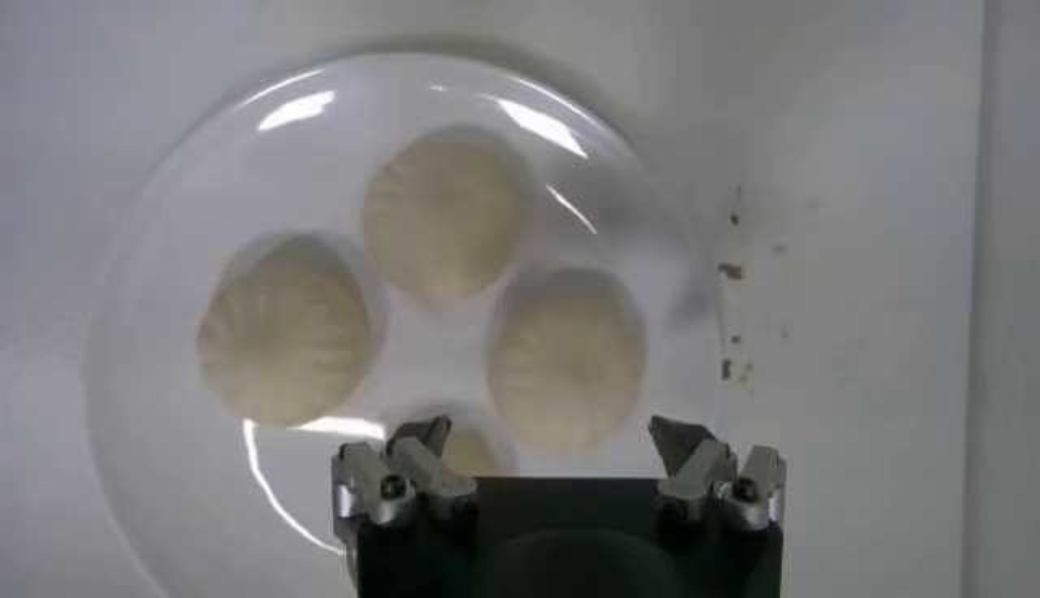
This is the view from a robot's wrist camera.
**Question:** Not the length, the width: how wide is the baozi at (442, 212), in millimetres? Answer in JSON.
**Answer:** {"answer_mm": 87}

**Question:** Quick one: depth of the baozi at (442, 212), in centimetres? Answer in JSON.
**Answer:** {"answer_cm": 28.3}

